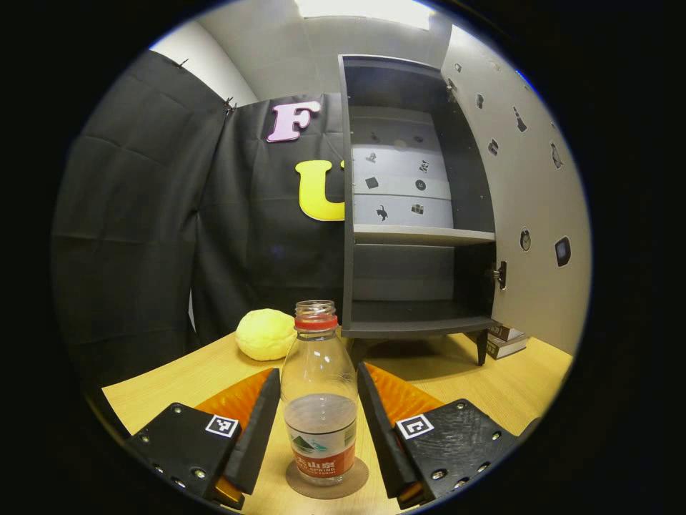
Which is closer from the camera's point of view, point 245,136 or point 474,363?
point 474,363

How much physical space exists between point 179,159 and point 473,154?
1.26 metres

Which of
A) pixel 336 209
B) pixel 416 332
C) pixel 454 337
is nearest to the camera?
pixel 416 332

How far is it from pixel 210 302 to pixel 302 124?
1121 mm

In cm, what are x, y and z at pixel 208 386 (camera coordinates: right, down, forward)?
(-26.3, 30.0, 32.7)

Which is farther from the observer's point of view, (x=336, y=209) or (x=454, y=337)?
(x=336, y=209)

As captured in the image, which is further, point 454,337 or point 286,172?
point 286,172

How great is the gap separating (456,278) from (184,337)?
117.8 centimetres

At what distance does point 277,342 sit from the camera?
1.624ft

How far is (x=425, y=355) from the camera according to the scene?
20.75 inches

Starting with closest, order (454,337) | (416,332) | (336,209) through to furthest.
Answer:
(416,332), (454,337), (336,209)

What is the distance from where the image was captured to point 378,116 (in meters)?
0.73

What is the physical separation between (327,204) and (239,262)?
0.48 meters

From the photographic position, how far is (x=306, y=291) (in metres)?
0.92

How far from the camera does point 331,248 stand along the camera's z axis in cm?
90.1

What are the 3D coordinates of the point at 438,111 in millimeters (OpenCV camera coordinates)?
(399, -644, 657)

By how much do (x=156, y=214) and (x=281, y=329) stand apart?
80.6 centimetres

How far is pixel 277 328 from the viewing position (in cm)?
51.6

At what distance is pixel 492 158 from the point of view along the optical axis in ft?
1.33

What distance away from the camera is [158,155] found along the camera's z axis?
691mm

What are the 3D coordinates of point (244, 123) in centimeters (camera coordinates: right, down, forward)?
(-56.5, -92.8, 104.4)

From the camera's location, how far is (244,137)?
3.305 ft

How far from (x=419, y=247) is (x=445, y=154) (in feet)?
1.36
